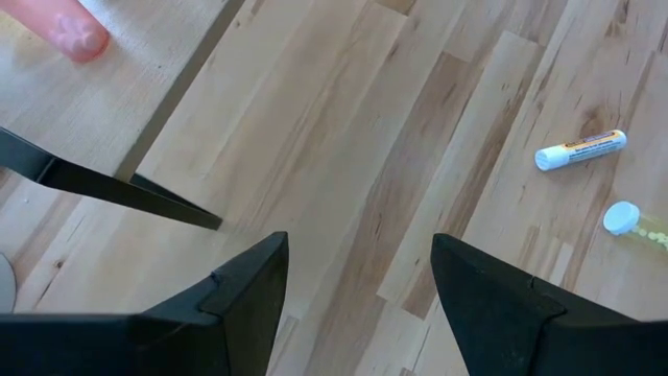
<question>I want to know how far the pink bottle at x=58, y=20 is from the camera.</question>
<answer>146 mm.</answer>
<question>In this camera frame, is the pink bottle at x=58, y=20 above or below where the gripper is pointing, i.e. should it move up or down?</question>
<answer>Up.</answer>
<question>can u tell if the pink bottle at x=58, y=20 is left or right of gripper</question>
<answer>Left.</answer>
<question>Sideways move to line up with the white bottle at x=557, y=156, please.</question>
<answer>175 mm right.</answer>
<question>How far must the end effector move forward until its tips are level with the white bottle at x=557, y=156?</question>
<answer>178 mm.</answer>
